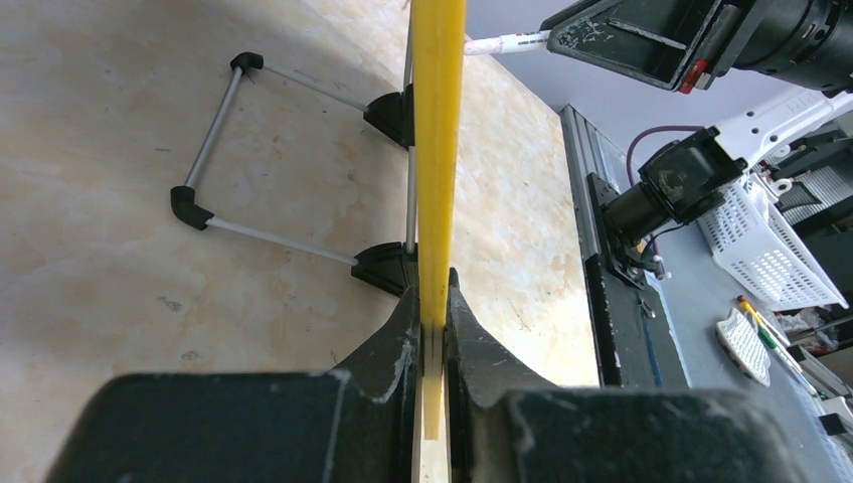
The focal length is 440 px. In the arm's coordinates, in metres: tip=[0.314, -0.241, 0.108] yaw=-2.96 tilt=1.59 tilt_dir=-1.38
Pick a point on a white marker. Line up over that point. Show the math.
White marker: at (516, 42)
Going straight down, the gripper lands at: (322, 397)
Error right in the picture: about 0.034 m
Error up in the picture: about 0.169 m
Picture right, in the arm's axes = (cos(yaw), sin(yaw)) = (cos(-2.96), sin(-2.96)) = (-0.984, -0.181)
Picture up, in the arm's axes = (-sin(yaw), cos(yaw)) = (0.181, -0.984)
Move = error right * picture right + error up * picture up = 0.034 * (-0.984, -0.181) + 0.169 * (0.181, -0.984) = (-0.003, -0.172) m
Goal = tip + move = (0.314, -0.241) + (-0.003, -0.172) = (0.311, -0.413) m
Length of the move = sqrt((-0.003)^2 + (-0.172)^2) = 0.172 m
Lined up already (within 0.02 m)? 0.172 >= 0.02, so no
